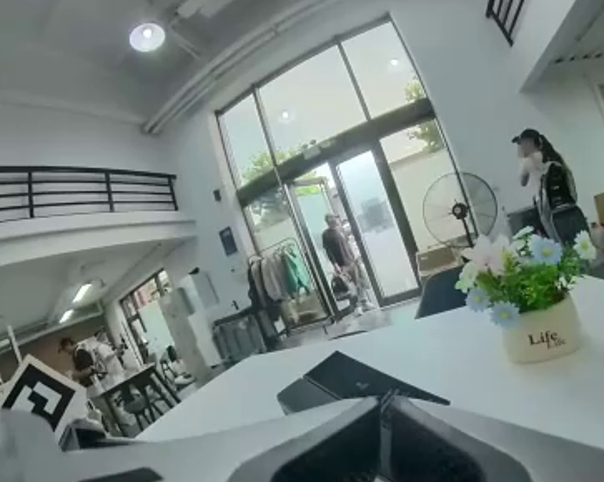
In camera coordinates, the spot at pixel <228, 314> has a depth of 4.61 m.
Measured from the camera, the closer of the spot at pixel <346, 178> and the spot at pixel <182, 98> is the spot at pixel <346, 178>.
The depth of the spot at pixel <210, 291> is 4.75 m.
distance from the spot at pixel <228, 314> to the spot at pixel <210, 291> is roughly 0.55 m
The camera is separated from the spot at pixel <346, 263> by 3.81 m.
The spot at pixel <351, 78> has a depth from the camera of 3.67 m.
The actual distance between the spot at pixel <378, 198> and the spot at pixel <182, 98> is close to 4.04 m.
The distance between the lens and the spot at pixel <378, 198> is 3.56 m.
